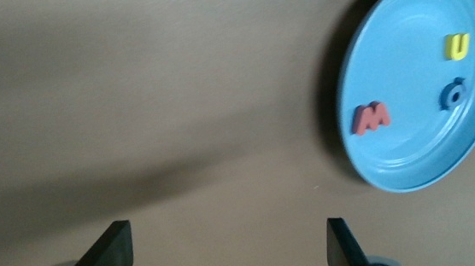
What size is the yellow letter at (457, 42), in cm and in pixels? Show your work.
Physical span ≈ 2.4 cm
Opposite edges: (457, 33), (457, 60)
Span in pixels = 60 - 33 = 27 px
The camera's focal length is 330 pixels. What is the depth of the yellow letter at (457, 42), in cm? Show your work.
Depth = focal length × physical span / span in pixels = 330 × 2.4 / 27 = 29.3 cm
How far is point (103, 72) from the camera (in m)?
0.192
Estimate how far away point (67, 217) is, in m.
0.204
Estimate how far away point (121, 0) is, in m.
0.186
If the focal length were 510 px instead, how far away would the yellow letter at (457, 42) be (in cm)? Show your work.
Depth = focal length × physical span / span in pixels = 510 × 2.4 / 27 = 45.3 cm
